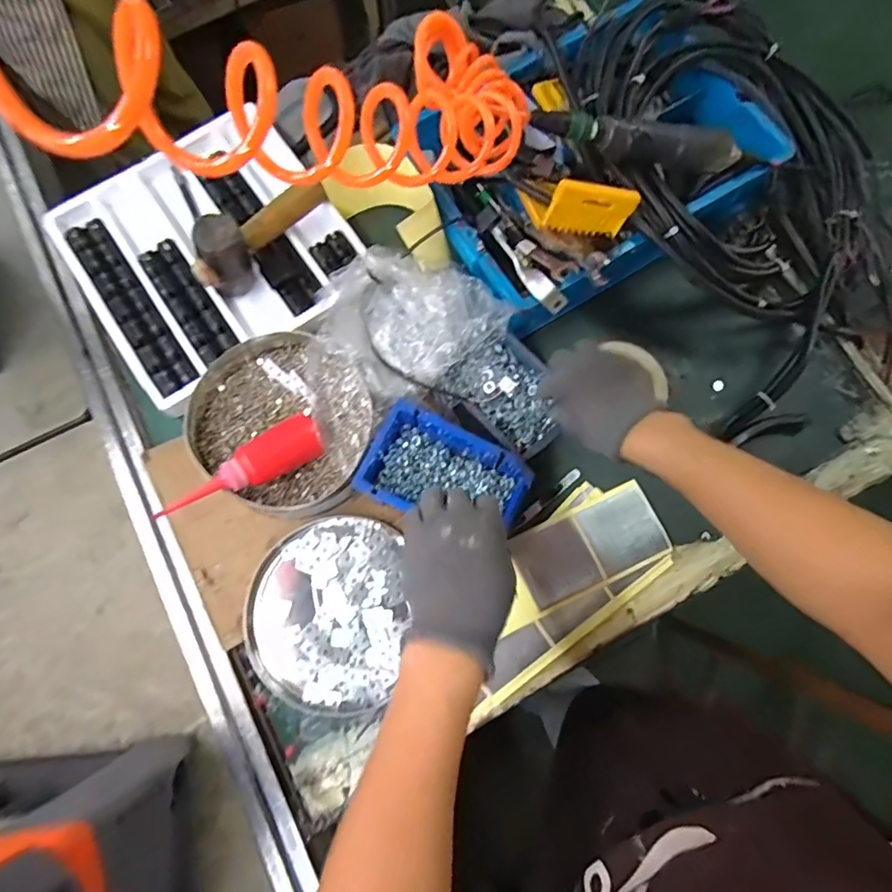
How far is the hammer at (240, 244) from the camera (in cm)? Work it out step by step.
Opposite edges: (192, 242), (326, 198)
Real size across the view ≈ 15.9 cm
Apparent size = sqrt((326 - 192)^2 + (242 - 198)^2) = 141 px
Focal length ≈ 520 px
Depth = focal length * real size / apparent size = 520 * 15.9 / 141 = 58.6 cm
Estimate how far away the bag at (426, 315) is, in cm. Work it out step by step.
Opposite edges: (354, 259), (457, 364)
Real size across the view ≈ 15.7 cm
Apparent size = sqrt((457 - 354)^2 + (364 - 259)^2) = 147 px
Depth = focal length * real size / apparent size = 520 * 15.7 / 147 = 55.5 cm
